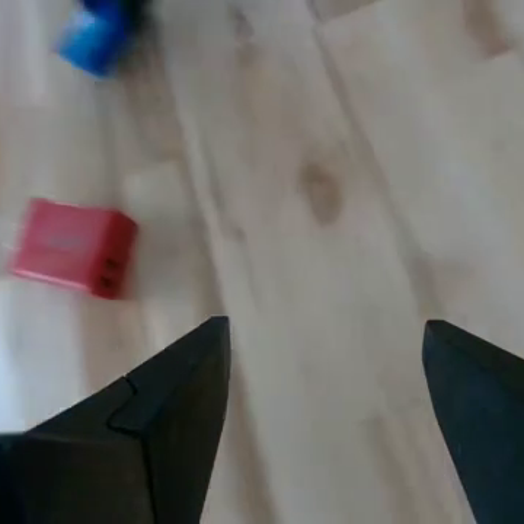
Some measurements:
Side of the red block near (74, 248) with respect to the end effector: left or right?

The answer is left.

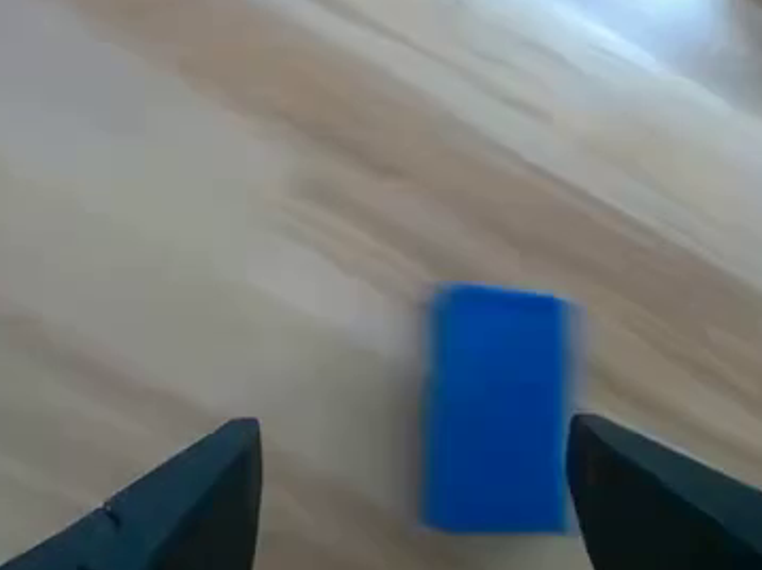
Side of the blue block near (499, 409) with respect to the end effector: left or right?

The answer is right.

